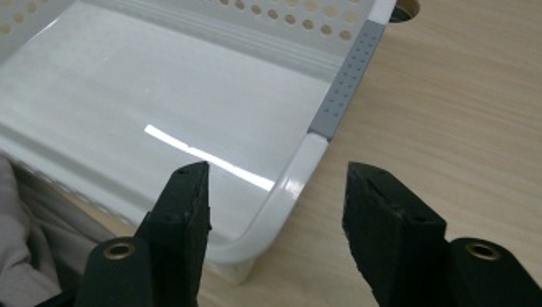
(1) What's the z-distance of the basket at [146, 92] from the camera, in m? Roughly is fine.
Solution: It's 0.27 m away.
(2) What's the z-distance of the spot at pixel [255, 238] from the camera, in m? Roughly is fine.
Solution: It's 0.13 m away.
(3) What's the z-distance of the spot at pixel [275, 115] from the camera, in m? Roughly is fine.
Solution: It's 0.26 m away.
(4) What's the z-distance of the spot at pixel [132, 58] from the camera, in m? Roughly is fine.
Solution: It's 0.29 m away.
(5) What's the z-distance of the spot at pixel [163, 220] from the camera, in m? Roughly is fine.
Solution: It's 0.07 m away.
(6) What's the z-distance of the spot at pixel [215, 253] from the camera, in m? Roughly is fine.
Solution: It's 0.12 m away.
